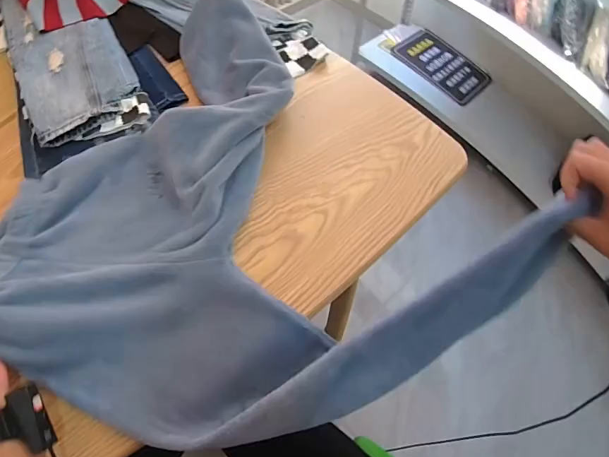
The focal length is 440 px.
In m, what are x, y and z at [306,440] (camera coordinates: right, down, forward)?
(0.019, 0.339, 0.647)

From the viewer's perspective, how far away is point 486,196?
1.530 m

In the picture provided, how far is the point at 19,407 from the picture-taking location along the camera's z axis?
0.327 meters

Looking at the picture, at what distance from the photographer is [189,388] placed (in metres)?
0.431

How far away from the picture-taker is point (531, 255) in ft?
1.128

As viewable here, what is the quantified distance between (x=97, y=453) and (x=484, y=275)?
1.402ft

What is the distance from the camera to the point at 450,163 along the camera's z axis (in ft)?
2.093

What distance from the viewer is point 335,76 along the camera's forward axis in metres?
0.711

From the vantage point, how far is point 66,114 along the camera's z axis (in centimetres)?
57.1

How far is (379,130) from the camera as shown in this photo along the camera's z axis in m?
0.661

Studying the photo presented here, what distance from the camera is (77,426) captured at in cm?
40.1

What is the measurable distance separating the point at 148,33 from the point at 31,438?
2.317ft

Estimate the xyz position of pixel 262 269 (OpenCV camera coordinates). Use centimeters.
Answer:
(-5.0, 4.9, 52.4)

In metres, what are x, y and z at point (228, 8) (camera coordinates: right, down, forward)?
(-0.112, -0.375, 0.667)
